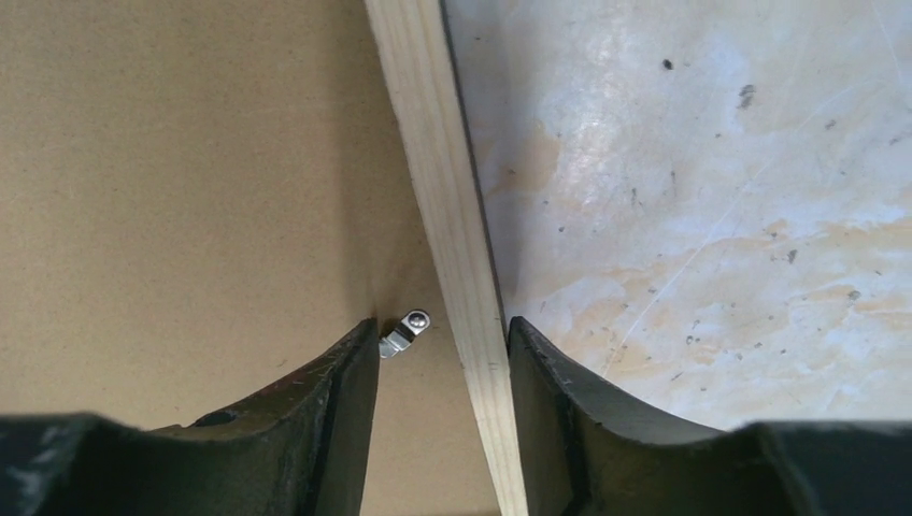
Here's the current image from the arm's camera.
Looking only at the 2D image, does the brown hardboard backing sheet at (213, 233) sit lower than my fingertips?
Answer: No.
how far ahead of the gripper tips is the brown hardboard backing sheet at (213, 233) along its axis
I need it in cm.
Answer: About 1.7 cm along the axis.
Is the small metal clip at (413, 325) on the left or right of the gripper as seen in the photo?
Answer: The small metal clip at (413, 325)? left.
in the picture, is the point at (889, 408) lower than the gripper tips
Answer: Yes.
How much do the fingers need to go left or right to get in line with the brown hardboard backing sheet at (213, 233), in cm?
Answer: Just about 7.0 cm to the left.
